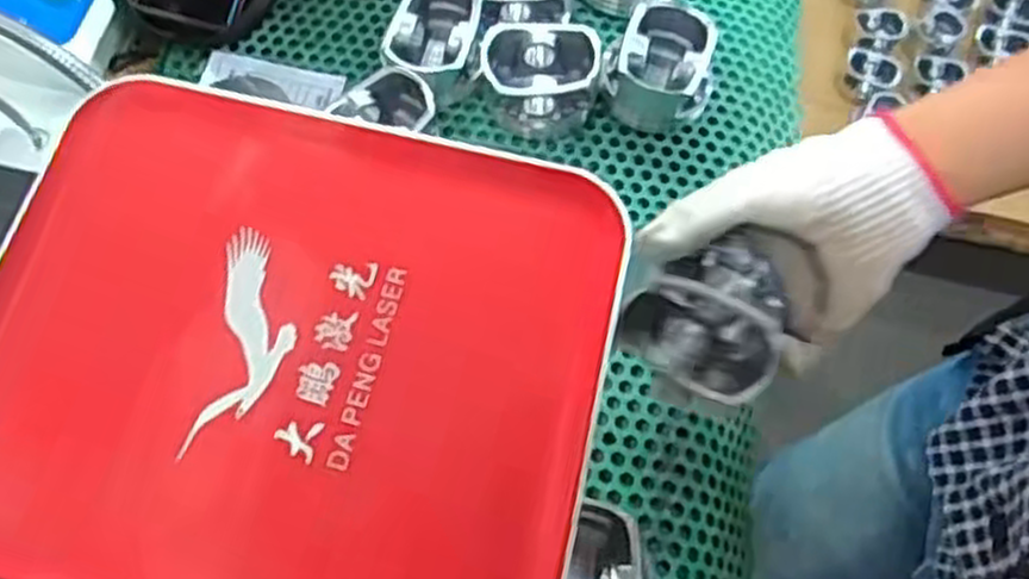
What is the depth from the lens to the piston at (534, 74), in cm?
61.7
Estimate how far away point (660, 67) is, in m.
0.598
